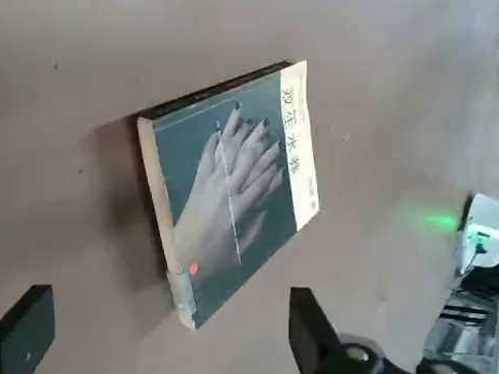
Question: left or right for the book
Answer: Right.

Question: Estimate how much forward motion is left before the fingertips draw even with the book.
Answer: 0.158m.

